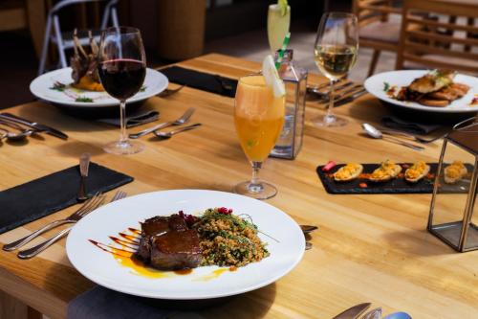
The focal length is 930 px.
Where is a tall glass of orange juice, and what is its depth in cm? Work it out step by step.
Pixel: (257, 129)
Endpoints: (257, 75), (257, 198)
Span in pixels = 198 - 75 = 123 px
Real span: about 18.1 cm
Distance from the camera = focal length * real span / span in pixels = 930 * 18.1 / 123 = 136.9 cm
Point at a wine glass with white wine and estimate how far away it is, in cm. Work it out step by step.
Pixel: (336, 56)
Endpoints: (329, 126), (339, 12)
Span in pixels = sqrt((339 - 329)^2 + (126 - 12)^2) = 114 px
Real span: about 21.4 cm
Distance from the camera = focal length * real span / span in pixels = 930 * 21.4 / 114 = 174.6 cm
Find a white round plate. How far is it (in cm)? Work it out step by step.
Pixel: (194, 280)
Endpoints: (66, 245), (303, 245)
Span in pixels = 303 - 66 = 237 px
Real span: about 29.6 cm
Distance from the camera = focal length * real span / span in pixels = 930 * 29.6 / 237 = 116.2 cm
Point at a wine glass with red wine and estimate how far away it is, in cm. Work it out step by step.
Pixel: (121, 77)
Endpoints: (120, 27), (123, 154)
Span in pixels = sqrt((123 - 120)^2 + (154 - 27)^2) = 127 px
Real span: about 20.8 cm
Distance from the camera = focal length * real span / span in pixels = 930 * 20.8 / 127 = 152.3 cm
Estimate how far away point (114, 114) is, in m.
1.695
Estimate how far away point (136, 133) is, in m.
1.622
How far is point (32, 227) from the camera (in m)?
1.284
